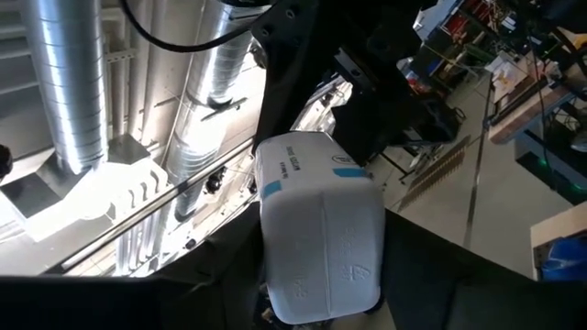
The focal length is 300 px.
### Is moving up or moving down in the wrist cam view what aims the gripper at the white bottle seen at (323,210)?
up

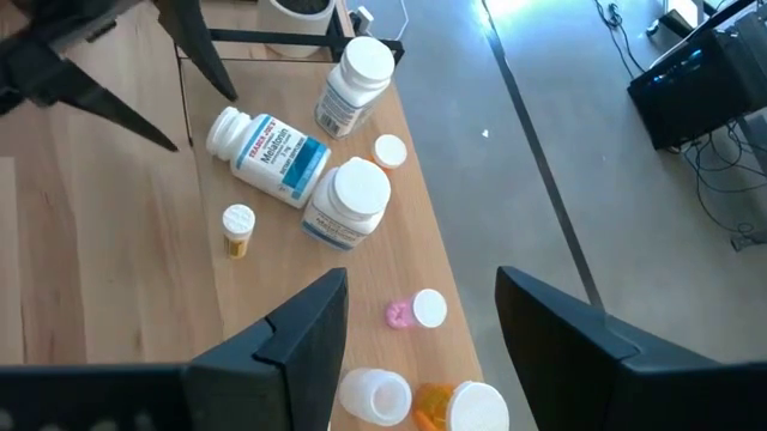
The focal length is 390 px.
### Is moving up or moving down in the wrist cam view what aims the gripper at the pink vial seen at (422,310)?
down

